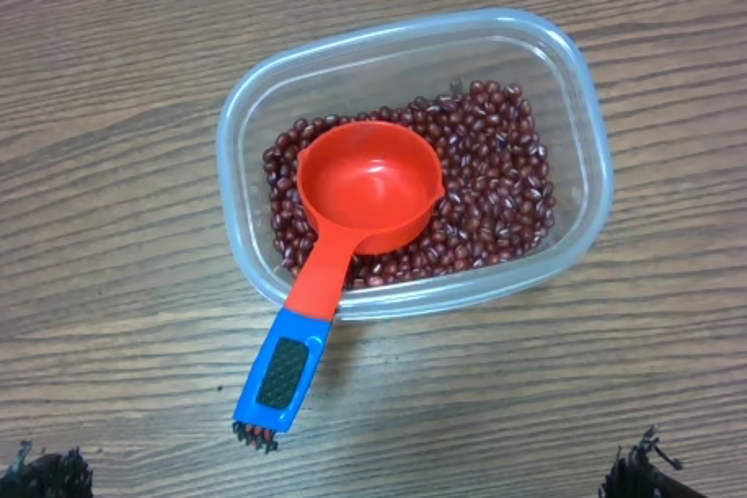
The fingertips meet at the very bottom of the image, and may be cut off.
<question>Looking at the fingertips, which is closer: the scoop at x=371, y=185 or the blue grip at x=294, y=343?</question>
<answer>The blue grip</answer>
<question>Determine if the end effector, advanced 3.3 in along its pointing direction, would still be short of the container at x=377, y=66.</question>
<answer>Yes</answer>
<question>Whether the container at x=377, y=66 is to the gripper's right.</question>
<answer>Yes</answer>
